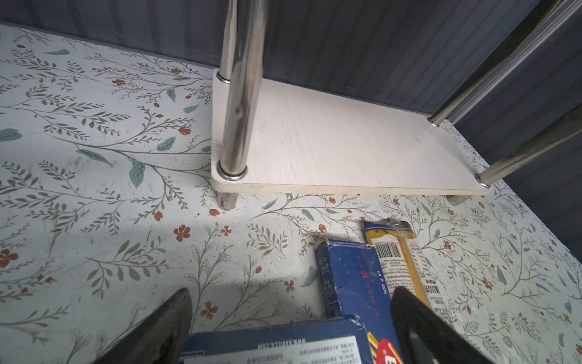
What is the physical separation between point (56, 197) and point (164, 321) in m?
0.226

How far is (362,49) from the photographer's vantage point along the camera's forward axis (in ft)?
1.667

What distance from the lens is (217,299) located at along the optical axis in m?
0.198

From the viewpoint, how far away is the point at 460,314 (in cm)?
28.1

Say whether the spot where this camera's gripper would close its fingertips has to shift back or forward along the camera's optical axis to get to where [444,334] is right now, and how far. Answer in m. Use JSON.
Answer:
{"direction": "back", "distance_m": 0.028}

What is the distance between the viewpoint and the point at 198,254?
0.703ft

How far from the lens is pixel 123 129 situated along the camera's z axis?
0.267 m

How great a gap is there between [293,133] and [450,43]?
0.586m

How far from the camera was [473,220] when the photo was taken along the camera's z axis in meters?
0.421

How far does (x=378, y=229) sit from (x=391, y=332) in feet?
0.402

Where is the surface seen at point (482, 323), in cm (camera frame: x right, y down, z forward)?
(26.8, 18.5, 28.5)

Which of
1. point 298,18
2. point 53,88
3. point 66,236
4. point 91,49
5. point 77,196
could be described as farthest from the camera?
point 298,18

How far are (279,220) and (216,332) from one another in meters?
0.154

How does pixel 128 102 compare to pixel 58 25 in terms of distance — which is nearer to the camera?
pixel 128 102

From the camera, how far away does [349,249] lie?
0.779 feet

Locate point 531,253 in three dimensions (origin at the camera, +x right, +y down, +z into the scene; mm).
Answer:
(501, 138, 424)

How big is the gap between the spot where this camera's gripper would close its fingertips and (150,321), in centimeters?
5.4

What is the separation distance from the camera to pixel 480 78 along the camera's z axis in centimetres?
38.6

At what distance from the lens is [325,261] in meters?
0.231

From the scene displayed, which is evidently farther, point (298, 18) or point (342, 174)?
point (298, 18)

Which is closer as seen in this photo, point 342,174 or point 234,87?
point 234,87

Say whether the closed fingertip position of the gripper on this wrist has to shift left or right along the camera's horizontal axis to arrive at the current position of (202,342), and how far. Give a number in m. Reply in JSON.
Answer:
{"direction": "left", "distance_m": 0.051}

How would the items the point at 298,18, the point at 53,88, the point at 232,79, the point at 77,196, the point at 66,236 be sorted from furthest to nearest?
the point at 298,18 > the point at 53,88 > the point at 77,196 > the point at 66,236 > the point at 232,79

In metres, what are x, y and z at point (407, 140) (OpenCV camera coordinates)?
(0.216, -0.072, 0.378)

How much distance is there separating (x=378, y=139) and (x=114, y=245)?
37.2 centimetres

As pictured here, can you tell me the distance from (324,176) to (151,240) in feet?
0.650

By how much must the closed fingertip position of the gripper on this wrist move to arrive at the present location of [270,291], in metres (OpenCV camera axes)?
(-0.021, 0.057, 0.124)
